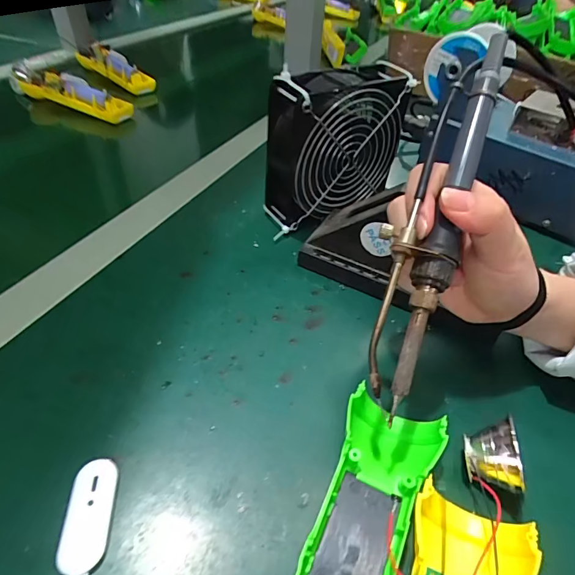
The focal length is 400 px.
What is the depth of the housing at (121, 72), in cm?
65.1
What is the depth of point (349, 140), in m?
0.328
